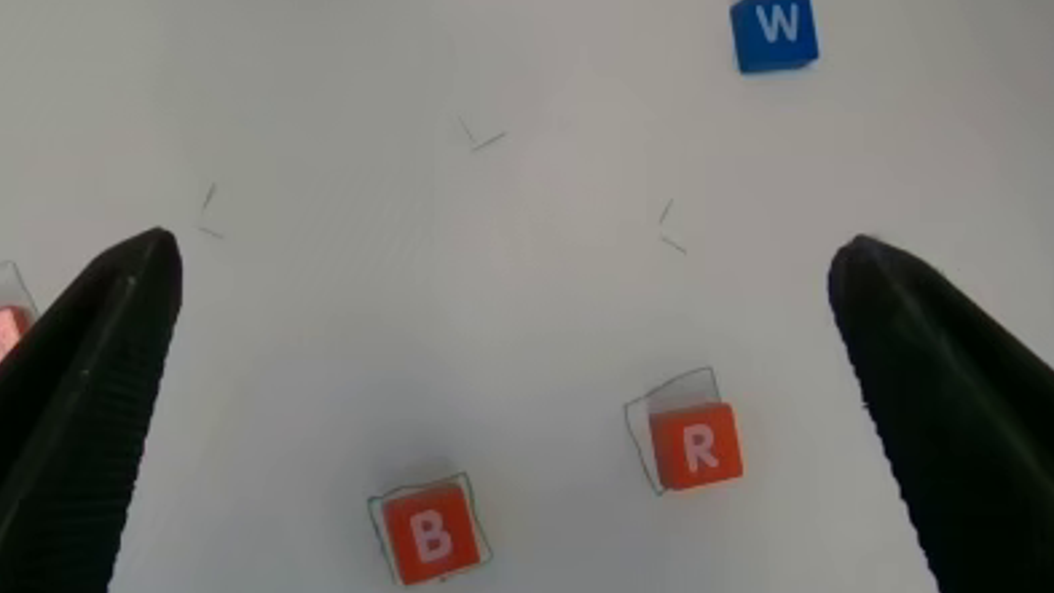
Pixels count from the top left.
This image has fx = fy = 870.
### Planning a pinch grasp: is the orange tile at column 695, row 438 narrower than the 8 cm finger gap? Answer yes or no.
Yes.

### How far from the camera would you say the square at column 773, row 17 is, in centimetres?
36.0 cm or so.

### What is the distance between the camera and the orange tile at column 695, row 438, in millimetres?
It's about 340 mm away.

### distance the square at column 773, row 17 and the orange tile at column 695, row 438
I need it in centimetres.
approx 17.8 cm

